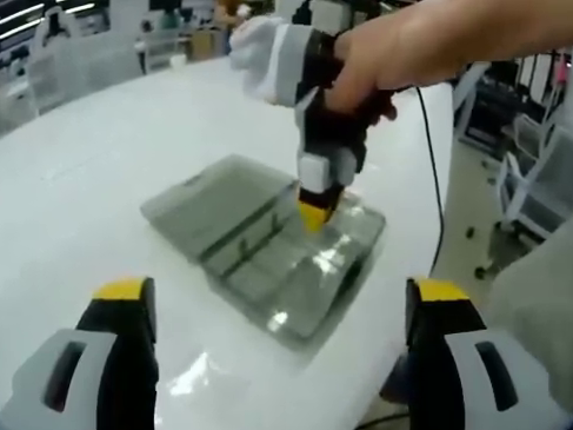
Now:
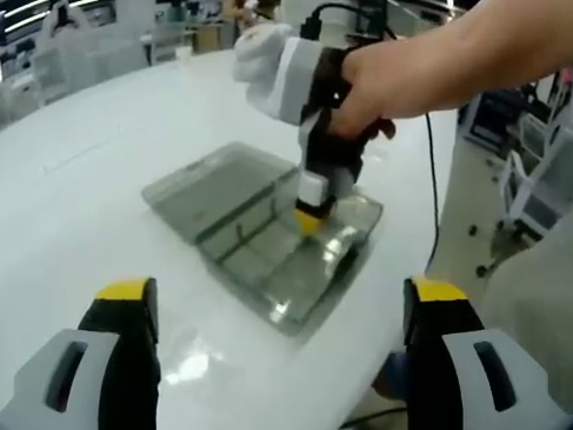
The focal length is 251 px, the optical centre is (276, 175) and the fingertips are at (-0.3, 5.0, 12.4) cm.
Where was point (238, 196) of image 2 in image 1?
[239, 212]
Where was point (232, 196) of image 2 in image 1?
[232, 211]
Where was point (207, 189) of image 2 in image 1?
[207, 204]
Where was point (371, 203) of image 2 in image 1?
[373, 213]
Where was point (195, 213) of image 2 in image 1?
[196, 230]
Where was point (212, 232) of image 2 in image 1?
[215, 250]
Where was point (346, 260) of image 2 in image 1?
[350, 275]
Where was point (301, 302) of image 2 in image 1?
[307, 317]
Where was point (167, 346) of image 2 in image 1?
[176, 364]
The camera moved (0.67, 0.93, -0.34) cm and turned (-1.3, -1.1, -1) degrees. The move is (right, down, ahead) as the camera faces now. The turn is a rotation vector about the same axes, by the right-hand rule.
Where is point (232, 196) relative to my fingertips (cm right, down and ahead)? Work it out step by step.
In image 1: (232, 211)
Lens distortion: small
With the camera's turn undone = (232, 211) rotated by (1.3, 1.1, 1) degrees = (237, 204)
Shift in y = 204 − 196 = 8 px, too small to triangulate
Estimated depth ≈ 29.5 cm
Right of the camera = (x − centre x) × depth ÷ focal length = (232 − 276) × 29.5 ÷ 251 = -5.2 cm
Down from the camera = (y − centre y) × depth ÷ focal length = (196 − 175) × 29.5 ÷ 251 = 2.5 cm
From the fingertips = (right, down, depth) − fingertips = (-5.2, 2.5, 29.5) − (-0.3, 5.0, 12.4) = (-4.9, -2.5, 17.1) cm
Between the fingers? no
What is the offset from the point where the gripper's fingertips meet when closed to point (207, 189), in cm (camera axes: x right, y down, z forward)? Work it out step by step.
In image 1: (207, 204)
Lens distortion: small
With the camera's turn undone = (207, 204) rotated by (1.3, 1.1, 1) degrees = (212, 197)
Shift in y = 197 − 189 = 8 px, too small to triangulate
Estimated depth ≈ 30.3 cm
Right of the camera ≈ -8.6 cm
Down from the camera ≈ 1.7 cm
From the fingertips = (right, down, depth) − fingertips = (-8.6, 1.7, 30.3) − (-0.3, 5.0, 12.4) = (-8.3, -3.3, 17.9) cm
Between the fingers? no
